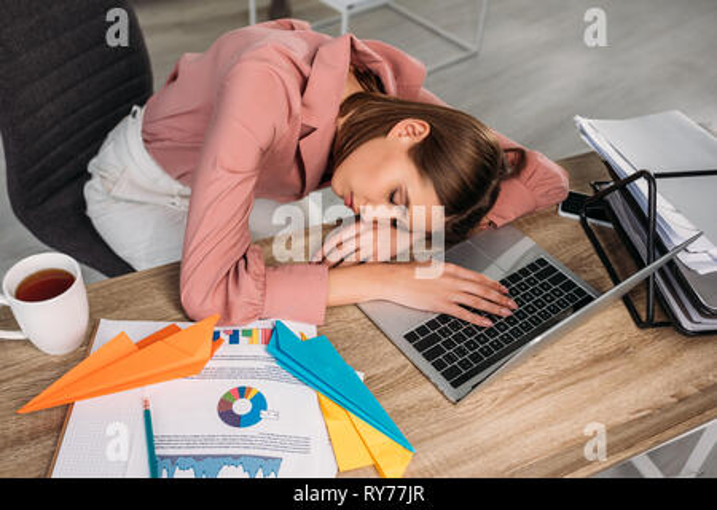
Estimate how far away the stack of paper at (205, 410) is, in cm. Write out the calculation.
Opposite edges: (50, 471), (337, 471)
True size ~ 34.0 cm
Size in pixels = 337 - 50 = 287 px
Focal length ~ 600 px
Depth = focal length * true size / size in pixels = 600 * 34.0 / 287 = 71.1 cm
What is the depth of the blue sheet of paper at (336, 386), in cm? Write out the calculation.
Opposite edges: (267, 350), (413, 448)
True size ~ 22.5 cm
Size in pixels = sqrt((413 - 267)**2 + (448 - 350)**2) = 176 px
Depth = focal length * true size / size in pixels = 600 * 22.5 / 176 = 76.7 cm
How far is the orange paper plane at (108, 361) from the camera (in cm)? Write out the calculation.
Opposite edges: (23, 405), (208, 363)
True size ~ 23.5 cm
Size in pixels = sqrt((208 - 23)**2 + (405 - 363)**2) = 190 px
Depth = focal length * true size / size in pixels = 600 * 23.5 / 190 = 74.2 cm
